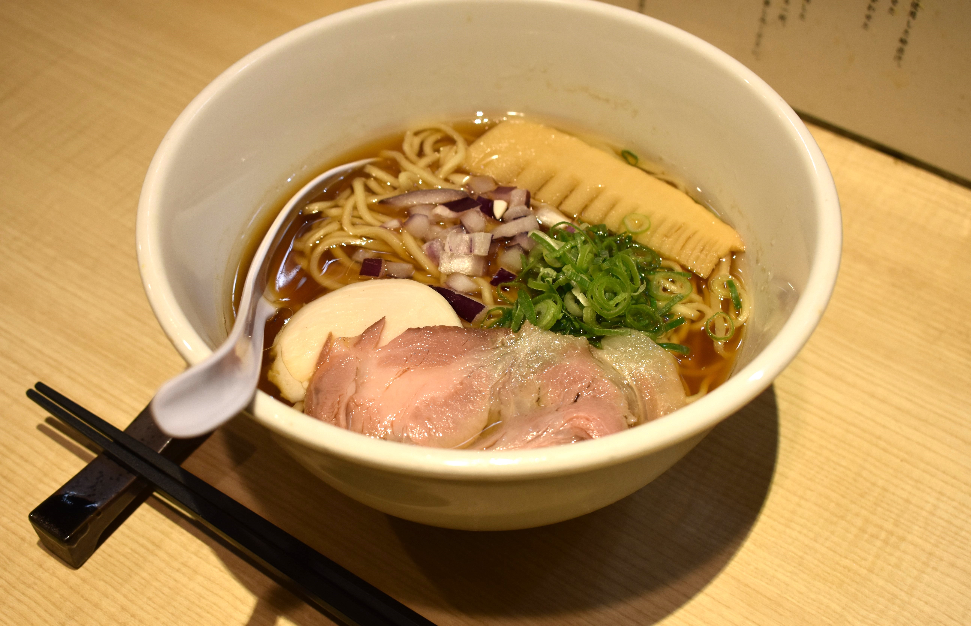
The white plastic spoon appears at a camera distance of 11.3in.
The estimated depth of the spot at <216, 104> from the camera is 14.4in.
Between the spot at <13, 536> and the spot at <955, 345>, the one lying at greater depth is the spot at <955, 345>.
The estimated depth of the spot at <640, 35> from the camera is 15.8in.
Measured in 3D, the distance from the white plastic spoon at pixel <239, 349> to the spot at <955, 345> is 13.1in.
